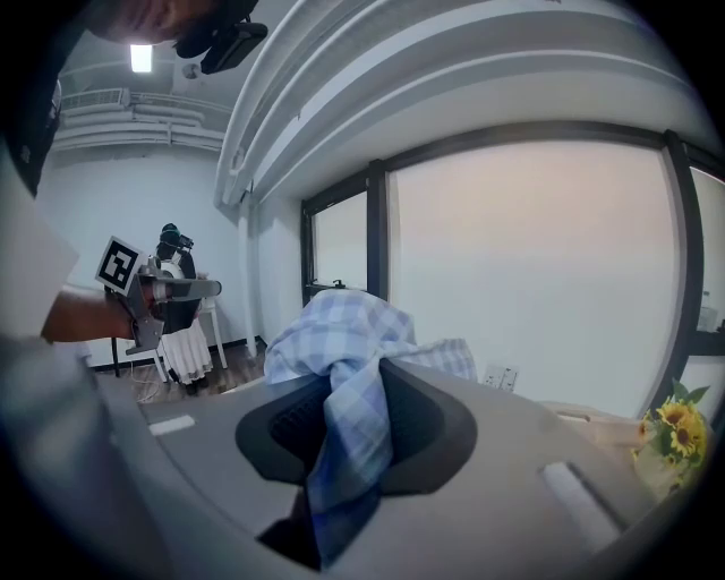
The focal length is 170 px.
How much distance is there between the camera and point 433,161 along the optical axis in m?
0.760

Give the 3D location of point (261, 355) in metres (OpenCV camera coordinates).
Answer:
(-1.289, 0.852, 1.925)

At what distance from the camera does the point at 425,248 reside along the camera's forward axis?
2.849 ft

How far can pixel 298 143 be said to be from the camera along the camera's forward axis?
36.24 inches

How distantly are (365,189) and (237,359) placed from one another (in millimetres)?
2263

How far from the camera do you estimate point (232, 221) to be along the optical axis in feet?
6.012

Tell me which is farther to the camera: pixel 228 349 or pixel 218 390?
pixel 228 349

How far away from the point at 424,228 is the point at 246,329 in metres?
2.245

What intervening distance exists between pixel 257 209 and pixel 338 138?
1.600 m

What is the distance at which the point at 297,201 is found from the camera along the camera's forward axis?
1.474m

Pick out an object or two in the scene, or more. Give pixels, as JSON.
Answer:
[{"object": "shirt", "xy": [339, 339]}]

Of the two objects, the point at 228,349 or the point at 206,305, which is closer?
the point at 206,305

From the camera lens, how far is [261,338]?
7.201 feet

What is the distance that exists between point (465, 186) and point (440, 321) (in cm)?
69.1

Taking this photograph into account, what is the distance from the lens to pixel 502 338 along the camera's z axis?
25.11 inches

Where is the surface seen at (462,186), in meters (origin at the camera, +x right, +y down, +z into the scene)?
(0.486, -0.494, 0.686)

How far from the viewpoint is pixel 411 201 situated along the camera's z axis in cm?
88.5

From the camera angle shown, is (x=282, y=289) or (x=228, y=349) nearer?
(x=282, y=289)
